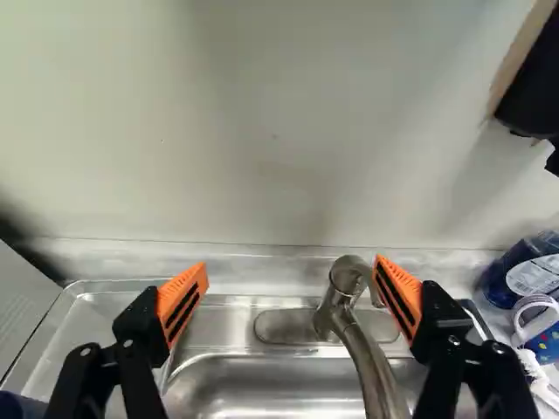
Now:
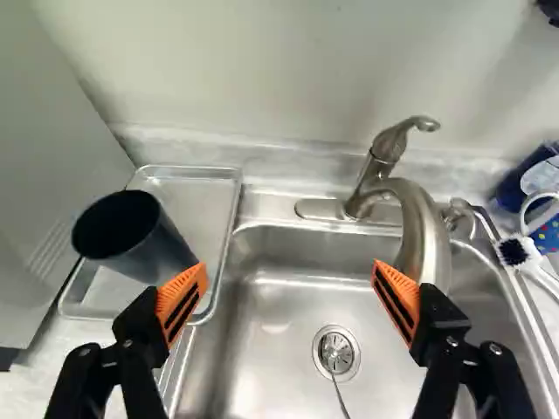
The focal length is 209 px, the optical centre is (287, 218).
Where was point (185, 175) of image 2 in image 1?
[123, 288]
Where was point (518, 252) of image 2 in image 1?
[521, 373]
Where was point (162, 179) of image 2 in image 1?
[96, 295]
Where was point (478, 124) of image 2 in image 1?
[448, 222]
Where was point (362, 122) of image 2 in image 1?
[322, 227]
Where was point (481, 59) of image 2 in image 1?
[441, 169]
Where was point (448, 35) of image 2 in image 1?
[400, 151]
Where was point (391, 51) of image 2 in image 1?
[340, 168]
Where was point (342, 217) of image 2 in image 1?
[312, 337]
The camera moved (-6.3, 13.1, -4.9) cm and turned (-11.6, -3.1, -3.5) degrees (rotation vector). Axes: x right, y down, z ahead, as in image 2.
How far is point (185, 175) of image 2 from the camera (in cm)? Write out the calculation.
In image 1: (123, 288)
Lens distortion: small
Corrected for the turn = (123, 288) rotated by (11.6, 3.1, 3.5) degrees = (144, 233)
Shift in y = 233 - 175 = 58 px
Pixels from centre = 233 - 218 = 15 px
Depth = (focal length * move down - pixels from centre * move ahead) / shift = (209 * 13.1 - 15 * (-4.9)) / 58 = (2737.9 - (-73.5)) / 58 = 2811.4 / 58 = 48.5 cm
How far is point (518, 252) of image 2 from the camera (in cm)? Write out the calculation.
In image 1: (521, 373)
Lens distortion: too large to triangulate
Depth by eye ~ 37.3 cm
